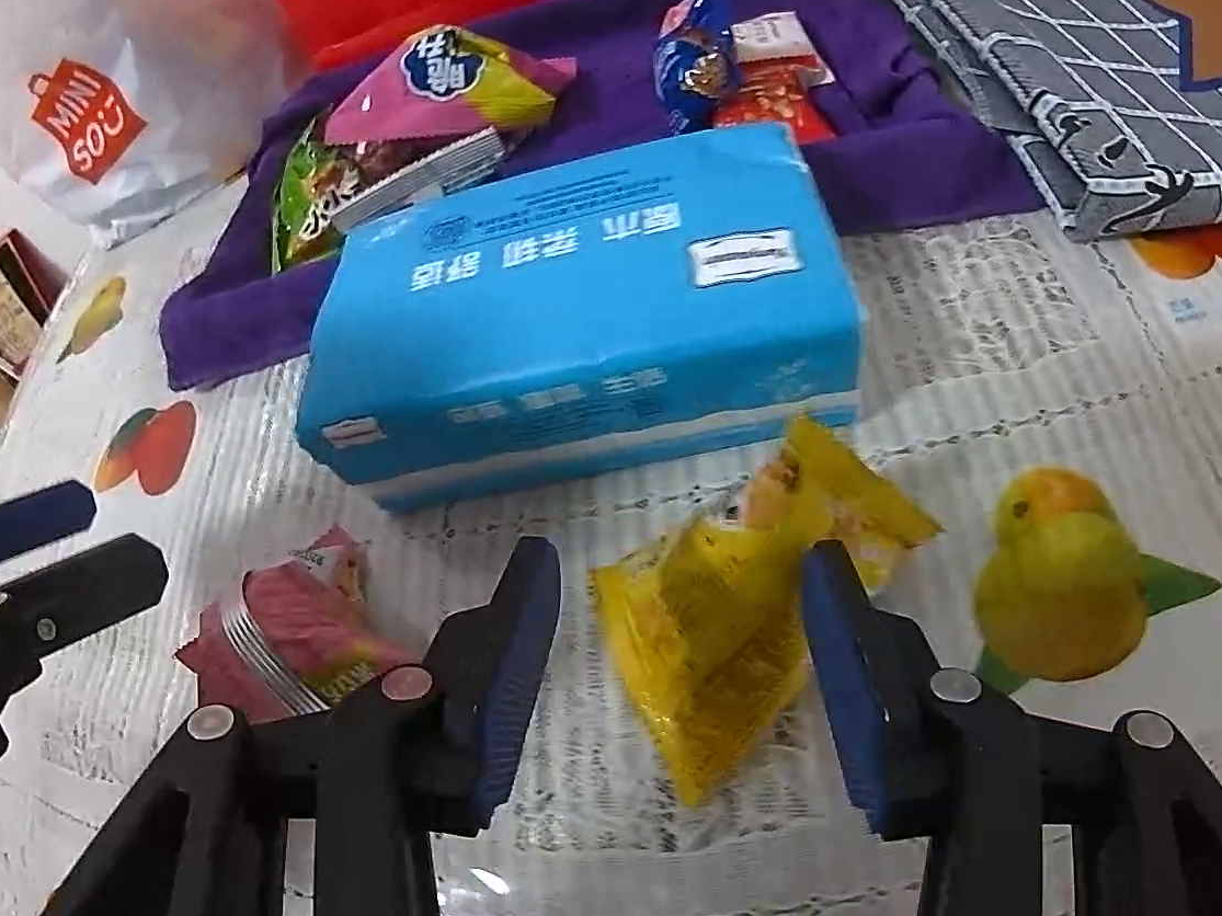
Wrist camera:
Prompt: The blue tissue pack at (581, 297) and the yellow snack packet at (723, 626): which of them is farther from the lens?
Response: The blue tissue pack

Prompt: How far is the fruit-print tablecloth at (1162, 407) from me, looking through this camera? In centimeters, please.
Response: 17.9 centimeters

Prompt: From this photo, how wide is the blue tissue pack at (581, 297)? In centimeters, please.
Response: 9.3 centimeters

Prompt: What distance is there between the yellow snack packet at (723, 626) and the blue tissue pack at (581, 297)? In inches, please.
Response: 3.4 inches

